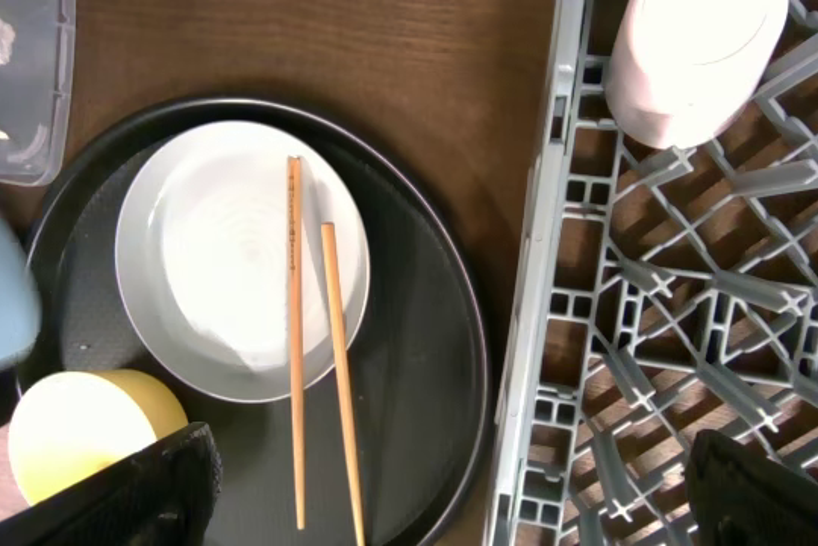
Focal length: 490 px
Operator: Which way is the pink cup near (689, 61) from the fingertips, left or right, and how far?
Robot: The lateral move that lines the hand up with the pink cup near (689, 61) is 9.3 cm right.
Operator: remaining fingertip advance to the pink cup near (689, 61)?
Robot: In the pointing direction, the distance still to close between the jaws and the pink cup near (689, 61) is 13.7 cm.
Operator: Please tell me how far I should go up or down in the tool frame to center on the pink cup near (689, 61).
Robot: The gripper-frame vertical offset from the gripper line to the pink cup near (689, 61) comes out to 6.7 cm up.
